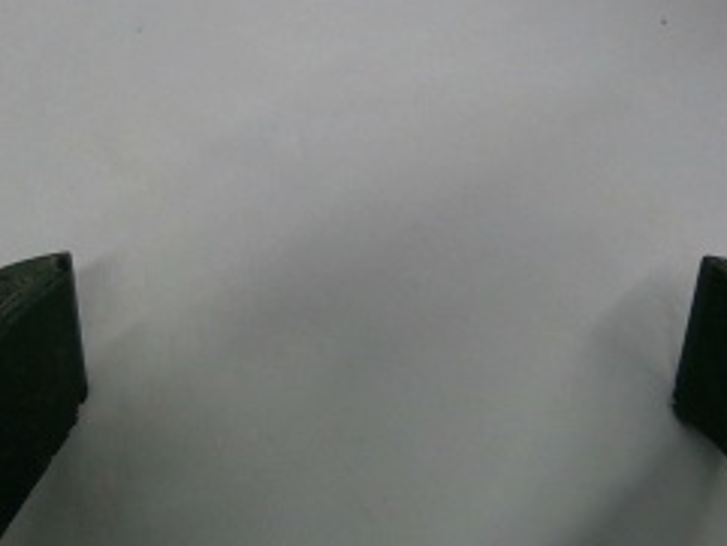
* **spatial distance the spot at x=668, y=481 to the spot at x=384, y=31 (millimetres):** 95
* **foreground pick, the spot at x=170, y=453 vs the spot at x=360, y=49:** spot at x=170, y=453
* **camera-nearest of the spot at x=641, y=490 and the spot at x=384, y=31:** spot at x=641, y=490
* **closer to viewer the spot at x=254, y=95 vs the spot at x=499, y=484:** spot at x=499, y=484
* **depth to the spot at x=668, y=481 (millimetres):** 100
